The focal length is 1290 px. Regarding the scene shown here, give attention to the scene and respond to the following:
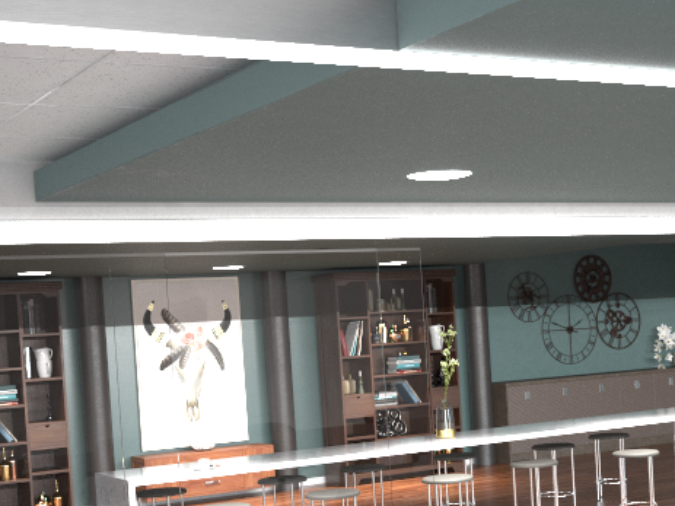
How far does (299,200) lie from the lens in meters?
5.72

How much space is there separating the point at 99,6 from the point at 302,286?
11.6ft

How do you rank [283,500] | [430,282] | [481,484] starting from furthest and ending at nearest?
[430,282] → [481,484] → [283,500]

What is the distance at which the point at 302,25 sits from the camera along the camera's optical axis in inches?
104

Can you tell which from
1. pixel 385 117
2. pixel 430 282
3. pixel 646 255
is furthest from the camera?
pixel 646 255

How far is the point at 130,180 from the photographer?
4711 mm

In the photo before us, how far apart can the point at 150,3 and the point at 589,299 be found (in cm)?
1190

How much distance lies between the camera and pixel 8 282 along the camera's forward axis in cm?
533

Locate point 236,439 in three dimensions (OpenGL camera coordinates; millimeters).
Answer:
(-440, -821, -5705)

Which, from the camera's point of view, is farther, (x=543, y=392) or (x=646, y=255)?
(x=646, y=255)

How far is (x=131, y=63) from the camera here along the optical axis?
11.6 feet

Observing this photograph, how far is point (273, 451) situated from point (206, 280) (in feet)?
2.67

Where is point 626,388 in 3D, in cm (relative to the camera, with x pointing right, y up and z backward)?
(309, -145, -1360)

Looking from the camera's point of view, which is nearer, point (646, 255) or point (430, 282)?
point (430, 282)

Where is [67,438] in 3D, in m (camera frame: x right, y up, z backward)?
(-1.10, -0.76, -5.38)

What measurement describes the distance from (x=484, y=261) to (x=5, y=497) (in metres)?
7.79

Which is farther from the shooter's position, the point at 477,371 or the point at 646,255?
the point at 646,255

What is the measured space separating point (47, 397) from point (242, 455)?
34.9 inches

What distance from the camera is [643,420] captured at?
8.91 metres

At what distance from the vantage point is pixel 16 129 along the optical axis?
450cm

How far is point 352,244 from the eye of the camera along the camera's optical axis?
6.05 meters

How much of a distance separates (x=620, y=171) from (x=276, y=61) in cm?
231

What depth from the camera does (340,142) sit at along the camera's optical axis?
401 cm
